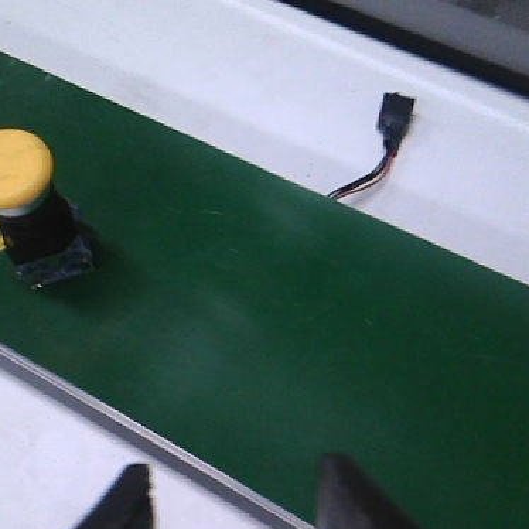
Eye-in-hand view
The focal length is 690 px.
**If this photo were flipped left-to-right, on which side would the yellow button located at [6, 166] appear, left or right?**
right

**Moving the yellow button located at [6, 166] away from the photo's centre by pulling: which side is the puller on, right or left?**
left

